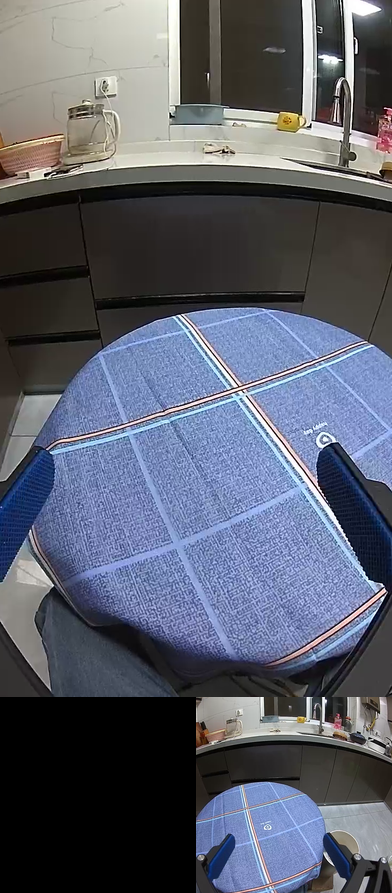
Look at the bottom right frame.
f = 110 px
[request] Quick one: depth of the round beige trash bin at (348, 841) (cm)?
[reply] 47.8
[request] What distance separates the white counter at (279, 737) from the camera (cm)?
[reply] 79.2
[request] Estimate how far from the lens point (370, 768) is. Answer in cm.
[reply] 109.2
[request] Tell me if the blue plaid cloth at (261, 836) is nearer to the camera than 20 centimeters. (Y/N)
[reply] N
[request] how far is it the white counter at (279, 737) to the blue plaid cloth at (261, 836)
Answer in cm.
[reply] 76.0
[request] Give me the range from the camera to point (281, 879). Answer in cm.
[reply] 22.6
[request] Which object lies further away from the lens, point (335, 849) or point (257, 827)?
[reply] point (257, 827)
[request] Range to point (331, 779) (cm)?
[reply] 111.7
